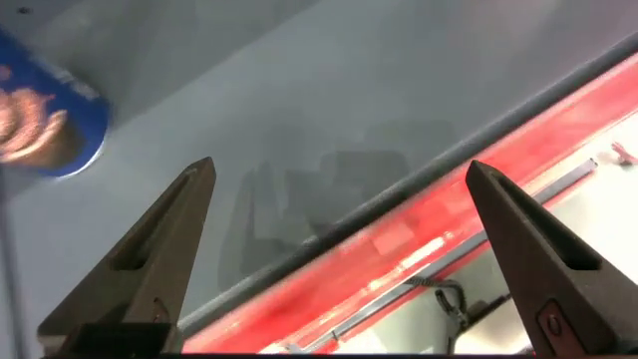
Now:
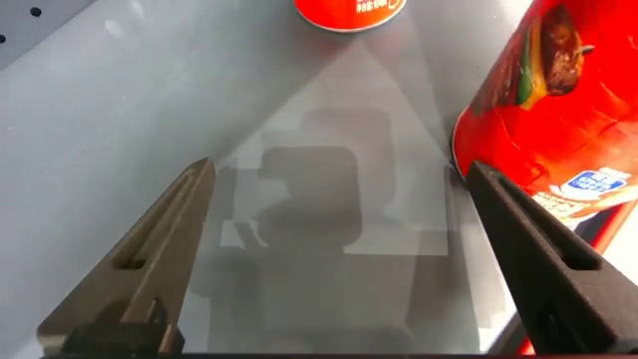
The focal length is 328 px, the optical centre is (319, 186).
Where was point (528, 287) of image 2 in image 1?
on the gripper
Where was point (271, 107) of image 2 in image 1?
out of view
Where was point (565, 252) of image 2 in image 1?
on the gripper
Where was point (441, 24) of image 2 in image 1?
out of view
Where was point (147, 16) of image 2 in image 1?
out of view
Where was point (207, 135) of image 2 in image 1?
out of view
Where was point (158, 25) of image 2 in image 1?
out of view
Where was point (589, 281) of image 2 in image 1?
on the gripper
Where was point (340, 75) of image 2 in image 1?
out of view
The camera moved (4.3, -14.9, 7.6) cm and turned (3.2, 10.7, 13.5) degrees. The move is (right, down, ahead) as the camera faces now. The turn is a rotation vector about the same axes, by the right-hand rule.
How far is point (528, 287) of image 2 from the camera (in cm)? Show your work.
Match in image 1: it moves with the camera, so can't triangulate
Depth ≈ 9.0 cm
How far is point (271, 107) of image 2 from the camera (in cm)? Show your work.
Match in image 1: out of view, so can't triangulate
Depth ≈ 16.3 cm
